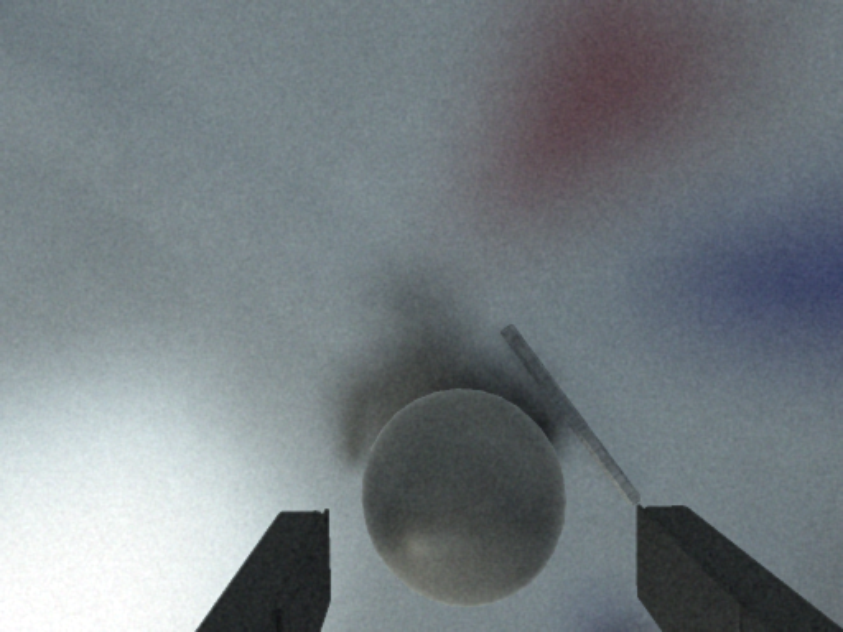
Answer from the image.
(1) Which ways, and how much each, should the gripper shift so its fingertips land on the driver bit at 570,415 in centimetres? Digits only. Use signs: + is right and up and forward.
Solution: +3.4, +2.4, +4.2
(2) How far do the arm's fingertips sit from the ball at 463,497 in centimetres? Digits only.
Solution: 2.1
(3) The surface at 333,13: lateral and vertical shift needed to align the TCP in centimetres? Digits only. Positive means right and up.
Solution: -4.5, +15.8
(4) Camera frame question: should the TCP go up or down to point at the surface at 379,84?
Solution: up
